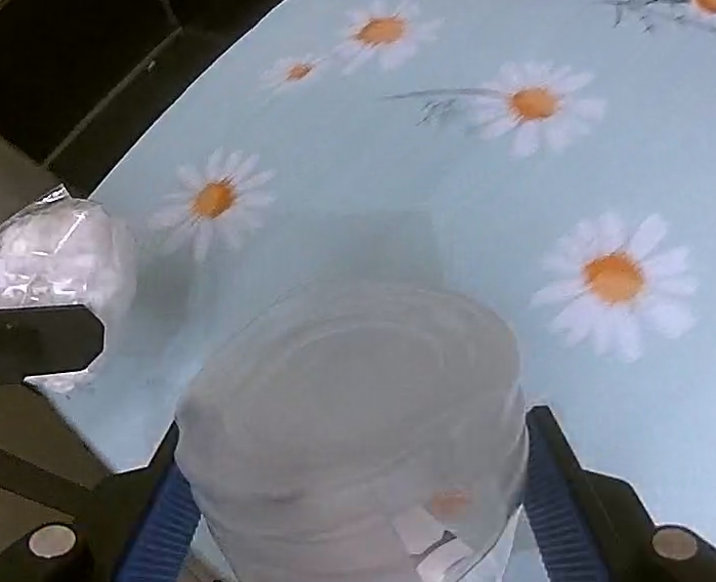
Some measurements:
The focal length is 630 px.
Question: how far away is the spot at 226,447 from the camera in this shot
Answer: Close to 3.5in.

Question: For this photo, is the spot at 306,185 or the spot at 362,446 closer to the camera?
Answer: The spot at 362,446, I think.

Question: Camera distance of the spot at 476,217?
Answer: Close to 9.9in.

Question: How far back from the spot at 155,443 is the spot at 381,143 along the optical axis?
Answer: Something like 1.9in.

